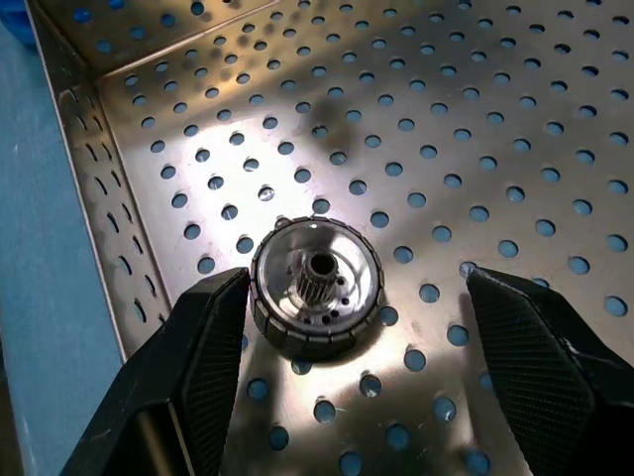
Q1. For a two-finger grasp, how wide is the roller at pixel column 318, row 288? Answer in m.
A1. 0.03m

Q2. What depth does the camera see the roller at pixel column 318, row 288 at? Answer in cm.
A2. 10cm

